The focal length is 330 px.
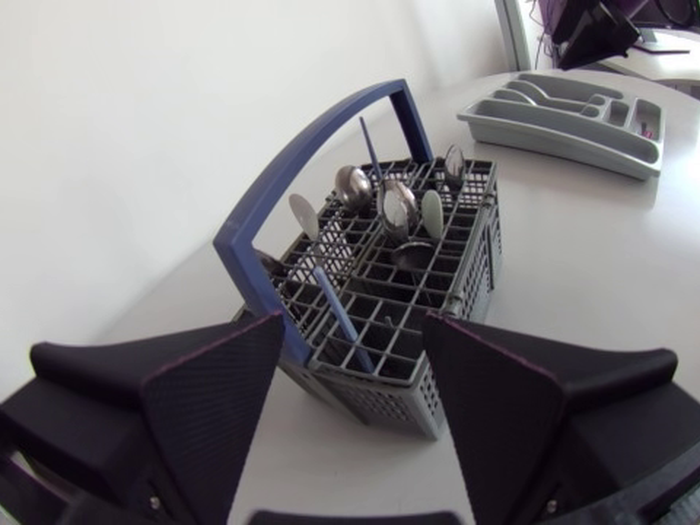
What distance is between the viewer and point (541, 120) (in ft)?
1.51

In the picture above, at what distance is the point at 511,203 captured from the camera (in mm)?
393

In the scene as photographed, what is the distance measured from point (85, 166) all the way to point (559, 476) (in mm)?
653

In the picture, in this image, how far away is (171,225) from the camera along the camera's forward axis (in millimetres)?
568

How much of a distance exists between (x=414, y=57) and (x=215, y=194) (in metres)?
0.68

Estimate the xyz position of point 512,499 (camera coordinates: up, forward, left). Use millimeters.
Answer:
(-55, 55, -37)

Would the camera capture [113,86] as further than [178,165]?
No

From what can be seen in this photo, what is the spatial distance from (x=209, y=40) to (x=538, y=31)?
1409mm

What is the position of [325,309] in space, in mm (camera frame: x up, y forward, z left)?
(-30, 206, 15)

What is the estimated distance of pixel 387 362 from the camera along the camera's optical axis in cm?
16.7

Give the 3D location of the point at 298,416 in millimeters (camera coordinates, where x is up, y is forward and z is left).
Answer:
(-147, 289, 49)

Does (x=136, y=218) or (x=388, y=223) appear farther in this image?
(x=136, y=218)

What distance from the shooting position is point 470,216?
225mm

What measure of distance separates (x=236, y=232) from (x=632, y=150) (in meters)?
0.55

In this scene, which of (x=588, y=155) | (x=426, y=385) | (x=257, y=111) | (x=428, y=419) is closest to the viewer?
(x=426, y=385)

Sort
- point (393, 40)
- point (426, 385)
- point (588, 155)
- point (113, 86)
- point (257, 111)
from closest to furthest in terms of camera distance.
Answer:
point (426, 385), point (588, 155), point (113, 86), point (257, 111), point (393, 40)

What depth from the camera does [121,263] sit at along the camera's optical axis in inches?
20.50

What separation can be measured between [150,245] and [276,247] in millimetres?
269

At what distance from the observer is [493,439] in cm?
6.6

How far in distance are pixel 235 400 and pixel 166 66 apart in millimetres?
614

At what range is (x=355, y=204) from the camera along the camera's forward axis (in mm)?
264

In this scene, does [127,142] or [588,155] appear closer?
[588,155]

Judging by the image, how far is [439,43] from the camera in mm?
850
